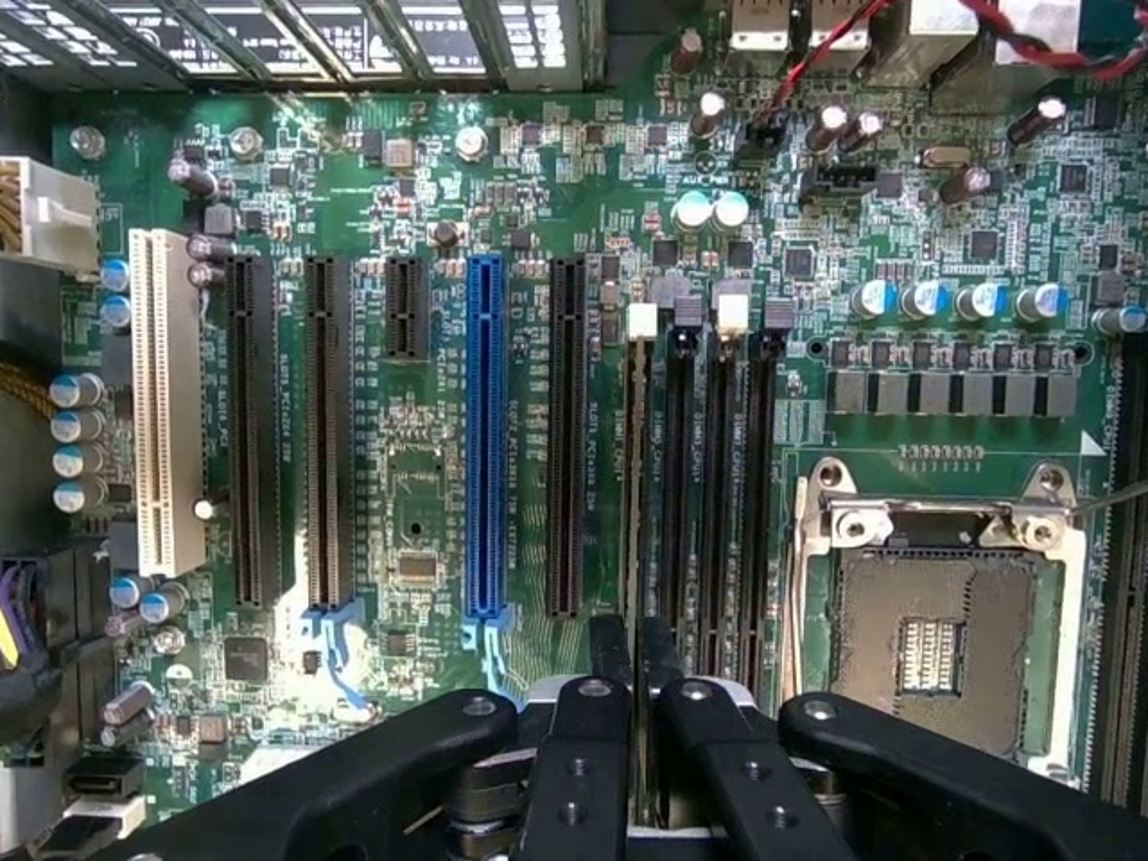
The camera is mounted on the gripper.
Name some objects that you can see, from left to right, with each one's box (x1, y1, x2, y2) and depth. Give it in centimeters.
1. white plastic connector: [0, 156, 99, 278]; 16.3 cm
2. green computer motherboard: [56, 54, 1148, 820]; 17.5 cm
3. white plastic connector: [63, 795, 147, 839]; 18.9 cm
4. white plastic connector: [129, 230, 206, 578]; 16.7 cm
5. white plastic connector: [239, 744, 319, 786]; 18.7 cm
6. white plastic connector: [626, 303, 658, 341]; 16.4 cm
7. white plastic connector: [716, 294, 750, 339]; 16.0 cm

